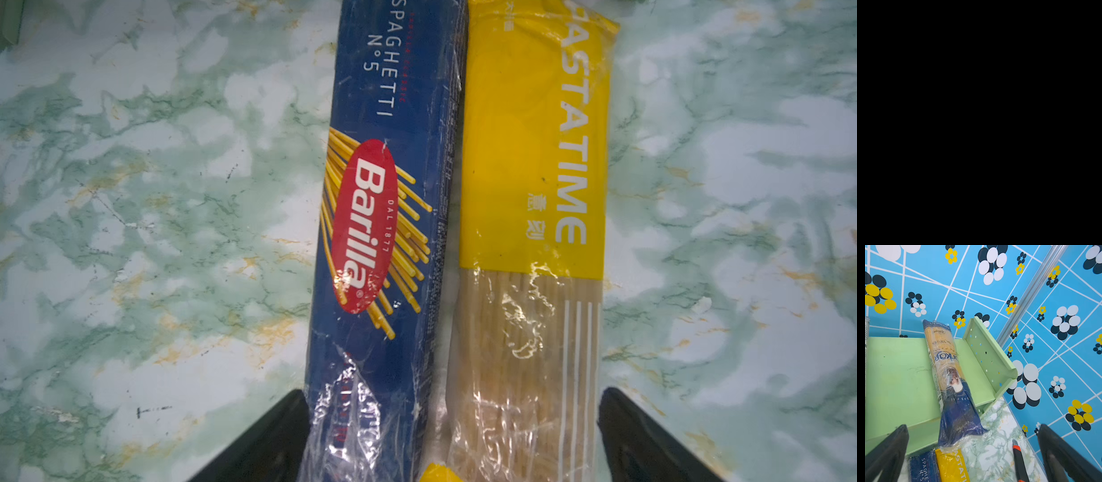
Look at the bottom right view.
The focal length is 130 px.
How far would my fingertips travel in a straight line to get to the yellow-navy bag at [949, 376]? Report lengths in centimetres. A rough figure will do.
16 cm

